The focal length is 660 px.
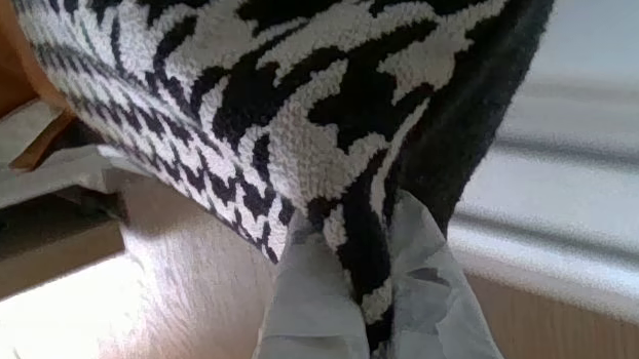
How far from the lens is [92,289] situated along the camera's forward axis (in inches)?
37.34

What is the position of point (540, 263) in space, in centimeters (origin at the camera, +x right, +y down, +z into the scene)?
(10.3, 3.9, 31.0)

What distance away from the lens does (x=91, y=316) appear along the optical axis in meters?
0.995

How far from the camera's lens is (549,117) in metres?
0.286

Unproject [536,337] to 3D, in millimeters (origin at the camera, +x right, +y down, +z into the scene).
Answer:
(136, 100, 412)

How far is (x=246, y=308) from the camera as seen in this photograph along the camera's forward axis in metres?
0.655

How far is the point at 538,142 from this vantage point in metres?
0.294

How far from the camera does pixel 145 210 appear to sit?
741mm

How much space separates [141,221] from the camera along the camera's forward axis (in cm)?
75.9

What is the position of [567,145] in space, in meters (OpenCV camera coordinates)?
(0.104, -0.014, 0.285)

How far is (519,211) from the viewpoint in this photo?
1.027 feet

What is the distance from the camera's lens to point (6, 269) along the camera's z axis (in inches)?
27.44
